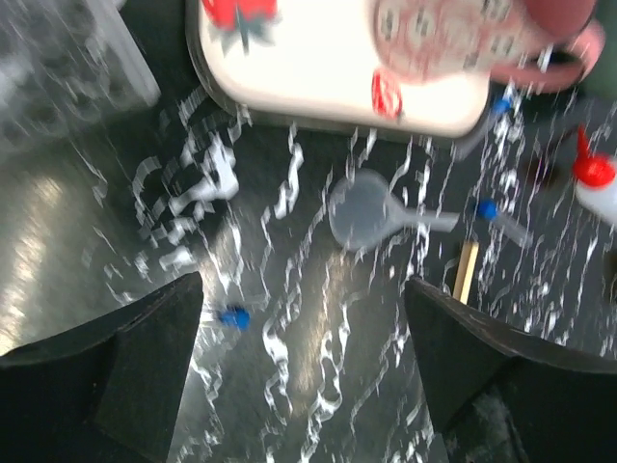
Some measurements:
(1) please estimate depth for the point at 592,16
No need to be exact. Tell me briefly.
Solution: It's 226 mm away.
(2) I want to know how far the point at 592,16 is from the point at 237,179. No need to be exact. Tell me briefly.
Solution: Roughly 244 mm in a straight line.
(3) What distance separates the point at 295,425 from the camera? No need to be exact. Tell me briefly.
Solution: 312 mm, roughly.
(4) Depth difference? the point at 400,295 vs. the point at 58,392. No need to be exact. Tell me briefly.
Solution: Approximately 284 mm.
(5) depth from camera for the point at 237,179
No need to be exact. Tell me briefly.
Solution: Approximately 264 mm.
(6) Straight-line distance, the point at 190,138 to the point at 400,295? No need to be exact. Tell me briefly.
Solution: It's about 224 mm.
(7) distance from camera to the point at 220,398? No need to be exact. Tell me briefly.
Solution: Approximately 279 mm.
